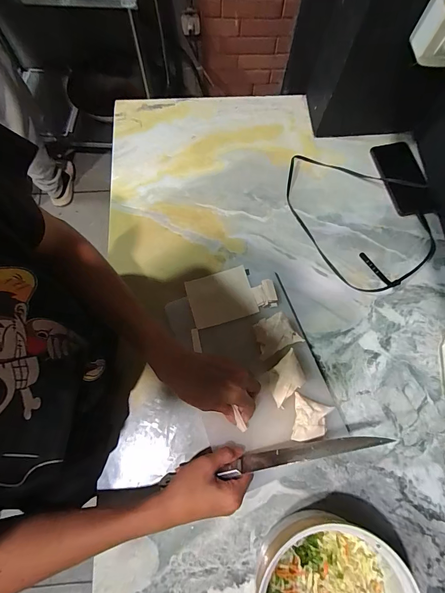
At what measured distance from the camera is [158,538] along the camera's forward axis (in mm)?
437

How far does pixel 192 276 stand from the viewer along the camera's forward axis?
1.779 ft

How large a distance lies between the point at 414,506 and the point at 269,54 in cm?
160.0

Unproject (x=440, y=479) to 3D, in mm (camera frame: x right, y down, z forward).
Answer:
(308, 258, 461)

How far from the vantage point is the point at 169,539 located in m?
0.44

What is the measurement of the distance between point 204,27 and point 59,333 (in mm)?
1500

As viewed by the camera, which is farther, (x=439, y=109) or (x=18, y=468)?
(x=439, y=109)

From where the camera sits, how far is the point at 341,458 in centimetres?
46.8

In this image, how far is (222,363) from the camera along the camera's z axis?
42.1 centimetres

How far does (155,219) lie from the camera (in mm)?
583

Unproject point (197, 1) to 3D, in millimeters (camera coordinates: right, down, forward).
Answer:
(-94, -1123, 1243)

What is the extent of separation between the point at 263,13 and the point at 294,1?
0.12 m

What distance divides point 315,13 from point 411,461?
4.839 ft

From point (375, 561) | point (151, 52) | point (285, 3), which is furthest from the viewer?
point (151, 52)

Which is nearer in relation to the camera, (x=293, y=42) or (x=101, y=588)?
(x=101, y=588)

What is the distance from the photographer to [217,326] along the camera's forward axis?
51.6 centimetres

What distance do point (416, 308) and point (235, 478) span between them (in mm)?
392

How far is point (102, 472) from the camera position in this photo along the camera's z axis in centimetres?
45.5

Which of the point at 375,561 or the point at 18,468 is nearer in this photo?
the point at 18,468

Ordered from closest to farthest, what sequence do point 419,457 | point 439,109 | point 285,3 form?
1. point 419,457
2. point 439,109
3. point 285,3

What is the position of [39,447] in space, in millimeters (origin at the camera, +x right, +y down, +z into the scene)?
(-178, 147, 317)

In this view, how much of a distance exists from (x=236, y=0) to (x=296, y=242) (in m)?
1.18

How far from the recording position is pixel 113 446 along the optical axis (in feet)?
1.54
